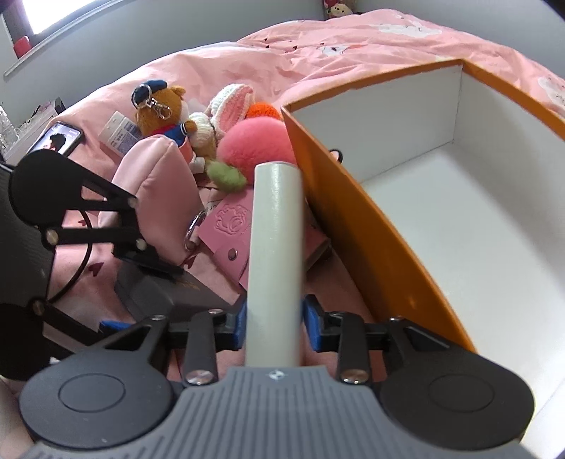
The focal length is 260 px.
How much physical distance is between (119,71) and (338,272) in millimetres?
1468

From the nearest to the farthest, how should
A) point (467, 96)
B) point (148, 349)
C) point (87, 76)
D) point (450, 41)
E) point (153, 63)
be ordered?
1. point (148, 349)
2. point (467, 96)
3. point (153, 63)
4. point (450, 41)
5. point (87, 76)

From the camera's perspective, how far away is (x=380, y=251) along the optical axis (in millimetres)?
122

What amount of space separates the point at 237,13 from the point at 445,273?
1791 millimetres

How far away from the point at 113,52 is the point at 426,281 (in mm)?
1528

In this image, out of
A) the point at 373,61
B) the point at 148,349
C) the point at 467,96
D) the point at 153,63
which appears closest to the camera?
the point at 148,349

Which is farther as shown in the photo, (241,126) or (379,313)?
(241,126)

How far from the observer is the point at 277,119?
250 millimetres

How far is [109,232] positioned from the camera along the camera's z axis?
162mm

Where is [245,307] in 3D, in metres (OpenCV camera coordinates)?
(-0.015, 0.031, 0.118)

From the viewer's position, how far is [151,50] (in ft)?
3.358

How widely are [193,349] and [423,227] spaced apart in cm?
21.1

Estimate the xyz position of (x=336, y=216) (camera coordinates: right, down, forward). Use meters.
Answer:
(0.037, -0.014, 0.170)

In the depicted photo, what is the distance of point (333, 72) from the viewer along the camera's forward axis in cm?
34.5

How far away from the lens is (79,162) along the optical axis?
0.718 feet

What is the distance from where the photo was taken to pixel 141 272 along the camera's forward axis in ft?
0.590

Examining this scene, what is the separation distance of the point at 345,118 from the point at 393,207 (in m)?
0.099

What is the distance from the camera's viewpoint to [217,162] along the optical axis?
22.8cm

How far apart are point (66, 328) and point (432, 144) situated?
35.3 centimetres

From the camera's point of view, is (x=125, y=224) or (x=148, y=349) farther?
(x=125, y=224)

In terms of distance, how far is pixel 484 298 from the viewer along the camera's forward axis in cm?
16.2

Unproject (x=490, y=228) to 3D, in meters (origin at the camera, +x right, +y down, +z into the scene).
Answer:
(0.194, -0.009, 0.187)

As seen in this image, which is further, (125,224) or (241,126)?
(241,126)
